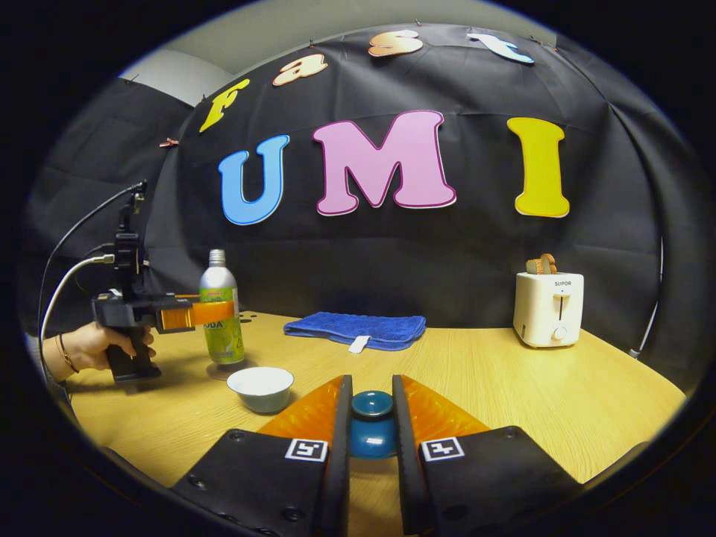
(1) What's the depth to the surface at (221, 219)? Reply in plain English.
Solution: The distance between the lens and the surface at (221, 219) is 82.6 cm.
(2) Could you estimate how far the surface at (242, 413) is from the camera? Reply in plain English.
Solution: Along the camera's viewing axis, the surface at (242, 413) is 21.6 cm out.
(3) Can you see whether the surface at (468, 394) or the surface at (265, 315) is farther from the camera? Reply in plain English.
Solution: Checking the surface at (468, 394) against the surface at (265, 315), the farther from the camera turns out to be the surface at (265, 315).
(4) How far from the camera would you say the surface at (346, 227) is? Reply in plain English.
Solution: The surface at (346, 227) has a depth from the camera of 64.2 cm.
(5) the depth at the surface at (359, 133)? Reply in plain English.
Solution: The distance from the camera to the surface at (359, 133) comes out to 56.8 cm.
